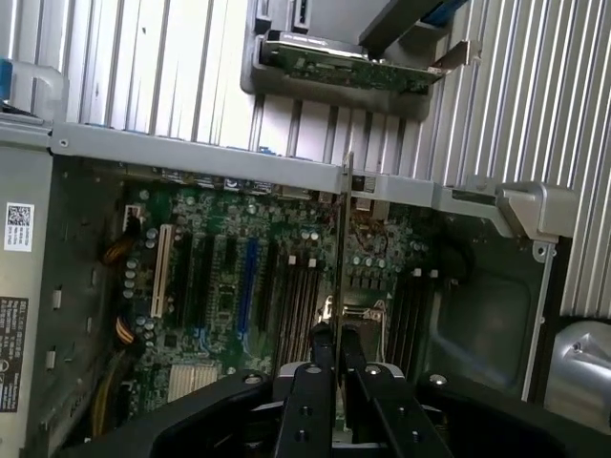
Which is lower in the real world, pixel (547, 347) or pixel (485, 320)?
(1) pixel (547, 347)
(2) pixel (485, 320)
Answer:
2
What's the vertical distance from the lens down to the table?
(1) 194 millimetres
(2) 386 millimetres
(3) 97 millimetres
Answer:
2
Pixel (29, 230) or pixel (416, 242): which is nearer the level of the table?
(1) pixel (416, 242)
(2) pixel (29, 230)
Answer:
1
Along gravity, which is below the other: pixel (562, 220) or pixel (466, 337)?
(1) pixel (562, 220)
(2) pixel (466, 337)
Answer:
2
